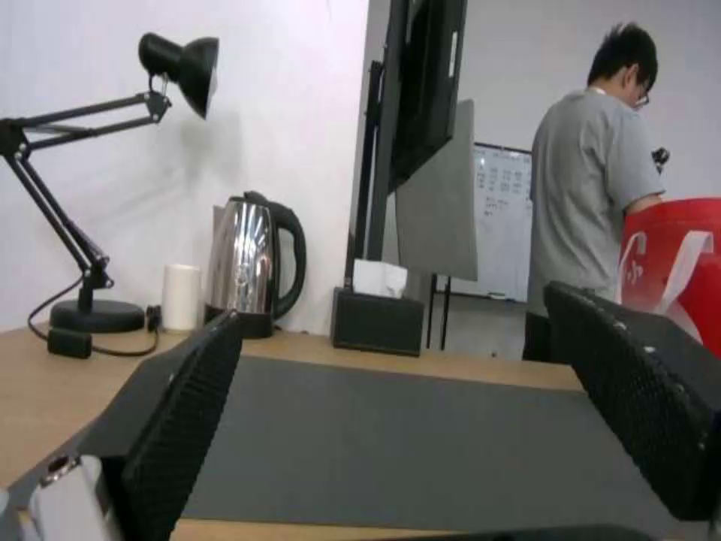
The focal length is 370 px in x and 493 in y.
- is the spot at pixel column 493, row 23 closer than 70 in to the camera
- no
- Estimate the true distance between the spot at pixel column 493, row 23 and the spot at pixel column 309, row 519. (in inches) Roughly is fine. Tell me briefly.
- It's about 127 in.
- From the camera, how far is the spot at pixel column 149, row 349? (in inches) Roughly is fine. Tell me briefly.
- Roughly 23 in.
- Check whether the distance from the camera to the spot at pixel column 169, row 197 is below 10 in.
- no
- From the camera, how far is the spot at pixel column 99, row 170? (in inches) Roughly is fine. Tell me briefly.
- Approximately 33 in.
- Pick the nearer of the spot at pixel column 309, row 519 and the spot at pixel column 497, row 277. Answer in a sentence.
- The closer one is the spot at pixel column 309, row 519.
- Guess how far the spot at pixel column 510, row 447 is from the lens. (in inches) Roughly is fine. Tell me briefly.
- Close to 17 in.
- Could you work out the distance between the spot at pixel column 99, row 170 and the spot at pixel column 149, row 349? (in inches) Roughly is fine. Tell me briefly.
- approx 18 in
